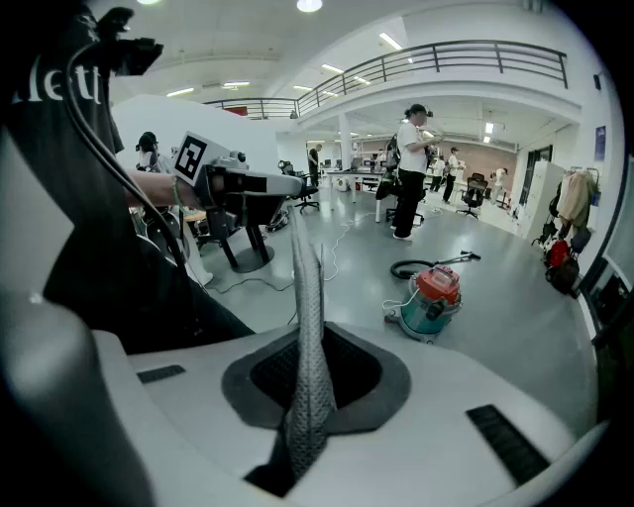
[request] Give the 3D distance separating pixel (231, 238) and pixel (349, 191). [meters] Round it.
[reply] 3.54 meters
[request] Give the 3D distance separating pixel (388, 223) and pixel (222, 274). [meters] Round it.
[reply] 2.48 meters
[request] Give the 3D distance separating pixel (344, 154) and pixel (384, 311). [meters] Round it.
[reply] 4.42 meters
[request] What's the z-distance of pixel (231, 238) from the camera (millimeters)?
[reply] 2387 millimeters
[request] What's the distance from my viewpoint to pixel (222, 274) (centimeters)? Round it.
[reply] 156 centimeters
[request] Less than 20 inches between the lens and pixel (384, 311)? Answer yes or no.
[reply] no
